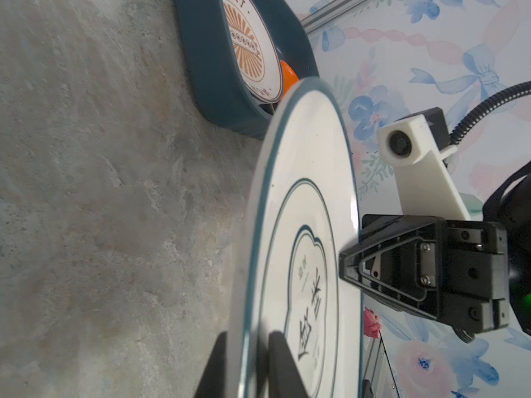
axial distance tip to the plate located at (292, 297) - 1 inch.
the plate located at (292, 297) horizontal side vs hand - Right.
